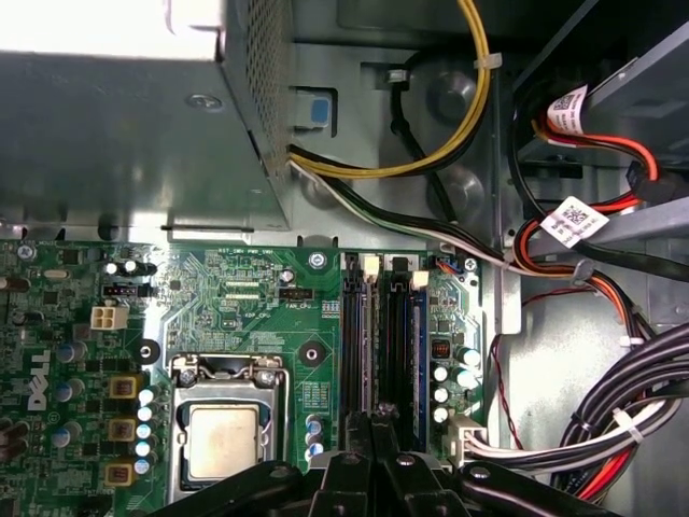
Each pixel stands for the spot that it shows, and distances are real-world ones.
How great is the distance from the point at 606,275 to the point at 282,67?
162 mm

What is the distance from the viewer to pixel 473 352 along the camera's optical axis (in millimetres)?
195

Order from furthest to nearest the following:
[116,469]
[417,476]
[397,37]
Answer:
1. [397,37]
2. [116,469]
3. [417,476]

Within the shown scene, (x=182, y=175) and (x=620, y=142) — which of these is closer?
(x=182, y=175)

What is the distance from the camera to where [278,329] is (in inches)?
7.78

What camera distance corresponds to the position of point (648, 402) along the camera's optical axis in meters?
0.148

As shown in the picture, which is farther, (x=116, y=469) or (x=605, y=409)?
(x=116, y=469)

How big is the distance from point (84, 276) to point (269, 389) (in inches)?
3.92

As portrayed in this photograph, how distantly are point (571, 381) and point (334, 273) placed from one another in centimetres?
13.7

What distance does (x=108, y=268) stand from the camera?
18.5 cm

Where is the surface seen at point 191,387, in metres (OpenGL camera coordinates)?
(-0.067, -0.054, -0.188)

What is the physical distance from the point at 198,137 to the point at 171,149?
12 millimetres

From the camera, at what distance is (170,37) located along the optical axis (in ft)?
0.197

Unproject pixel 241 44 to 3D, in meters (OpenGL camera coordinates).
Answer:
(-0.018, 0.039, -0.075)

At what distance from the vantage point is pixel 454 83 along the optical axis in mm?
225

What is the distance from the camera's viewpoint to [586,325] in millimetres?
223

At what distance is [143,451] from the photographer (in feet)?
0.595

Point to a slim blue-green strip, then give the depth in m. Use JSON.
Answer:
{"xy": [416, 334], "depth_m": 0.182}
